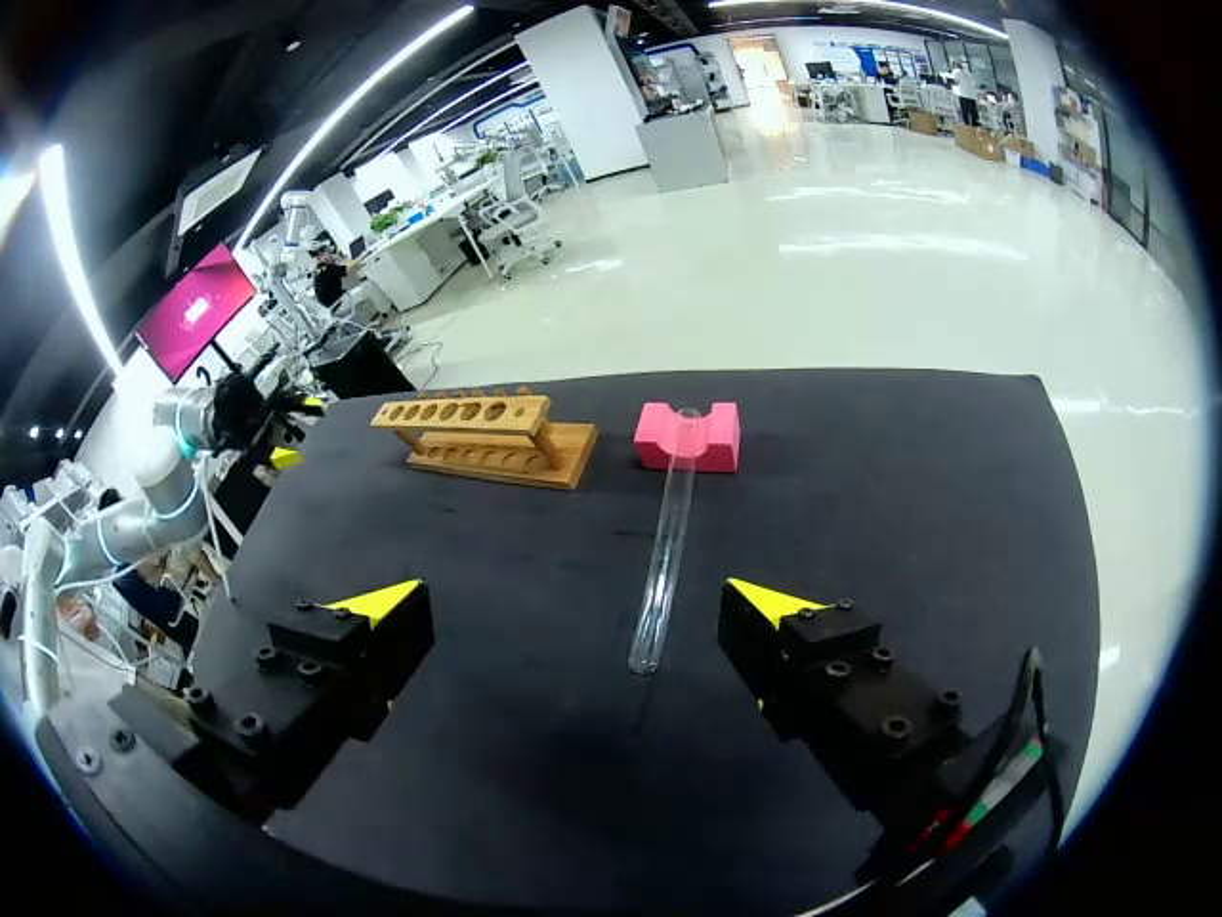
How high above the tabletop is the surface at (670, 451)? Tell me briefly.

Measured up from the tabletop, the surface at (670, 451) is at 2.3 centimetres.

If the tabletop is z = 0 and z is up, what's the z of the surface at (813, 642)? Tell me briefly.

Relative to the tabletop, the height of the surface at (813, 642) is 17.9 centimetres.

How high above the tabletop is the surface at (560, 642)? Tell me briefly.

Measured up from the tabletop, the surface at (560, 642) is at 0.0 centimetres.

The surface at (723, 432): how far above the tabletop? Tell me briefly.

Relative to the tabletop, the height of the surface at (723, 432) is 3.8 centimetres.

